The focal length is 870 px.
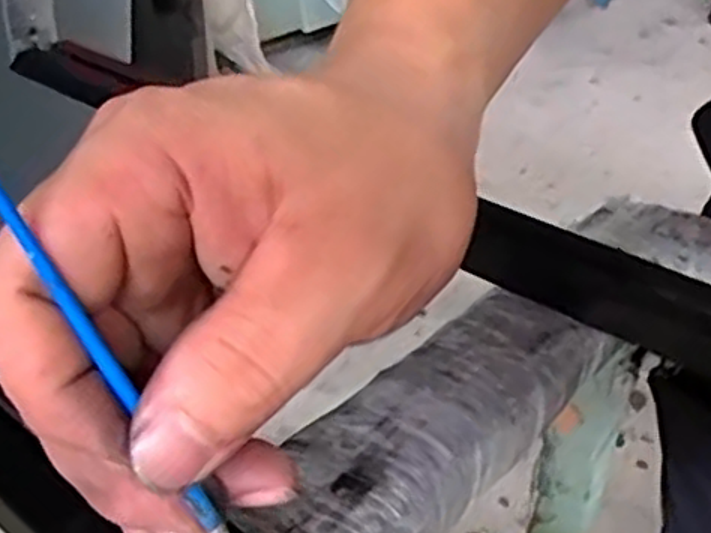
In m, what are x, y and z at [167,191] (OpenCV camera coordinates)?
(-0.038, -0.015, 0.175)

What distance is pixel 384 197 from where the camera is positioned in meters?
0.186

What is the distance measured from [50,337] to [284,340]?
0.151 ft

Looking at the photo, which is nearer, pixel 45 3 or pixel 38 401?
pixel 38 401

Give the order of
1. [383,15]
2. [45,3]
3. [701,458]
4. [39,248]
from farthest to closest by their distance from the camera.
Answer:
[45,3]
[701,458]
[383,15]
[39,248]

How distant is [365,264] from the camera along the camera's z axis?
0.179 metres

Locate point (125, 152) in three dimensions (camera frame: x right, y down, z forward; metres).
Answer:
(-0.047, -0.023, 0.176)

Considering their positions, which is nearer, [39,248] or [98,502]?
[39,248]

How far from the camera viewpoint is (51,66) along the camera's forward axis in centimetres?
59.0

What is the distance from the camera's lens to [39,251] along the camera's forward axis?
0.165 meters

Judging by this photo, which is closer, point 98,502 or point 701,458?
point 98,502

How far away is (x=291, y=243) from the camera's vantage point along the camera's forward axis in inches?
7.14

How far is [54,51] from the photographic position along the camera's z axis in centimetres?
58.4

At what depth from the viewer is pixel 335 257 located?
0.586ft

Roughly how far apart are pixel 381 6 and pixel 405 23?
0.042 feet

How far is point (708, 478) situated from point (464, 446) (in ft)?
0.856

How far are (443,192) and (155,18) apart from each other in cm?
180.5

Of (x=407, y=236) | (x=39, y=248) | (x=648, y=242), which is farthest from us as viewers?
(x=648, y=242)

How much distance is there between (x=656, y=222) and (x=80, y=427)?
342 millimetres

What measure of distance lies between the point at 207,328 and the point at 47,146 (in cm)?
206.1

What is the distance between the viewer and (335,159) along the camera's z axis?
0.607ft

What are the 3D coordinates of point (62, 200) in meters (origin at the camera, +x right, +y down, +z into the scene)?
(-0.058, -0.013, 0.170)

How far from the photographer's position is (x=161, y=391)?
0.177m
